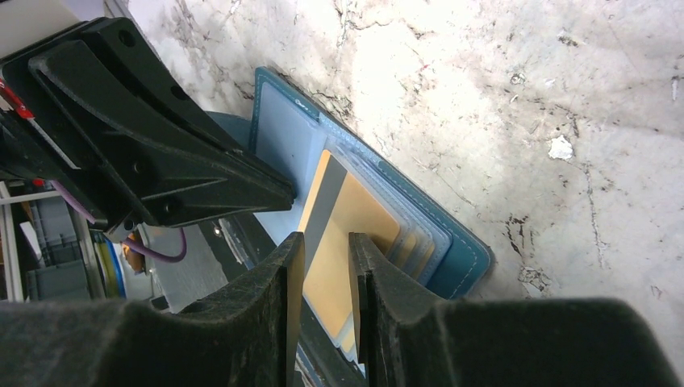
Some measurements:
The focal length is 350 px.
In this image, the depth of the surface at (x=351, y=193) is roughly 0.154 metres.
The estimated distance from the surface at (x=518, y=184) to the surface at (x=185, y=41) is 0.301 metres.
In camera coordinates, the surface at (x=427, y=181) has a depth of 0.131 metres.
The z-distance from the camera to the surface at (x=518, y=184) is 0.105 metres.
Comparing how far the surface at (x=185, y=41) and the surface at (x=105, y=253) are from the camera, the nearer is the surface at (x=185, y=41).
Of the surface at (x=348, y=322) and the surface at (x=550, y=139), the one sitting further away is the surface at (x=348, y=322).
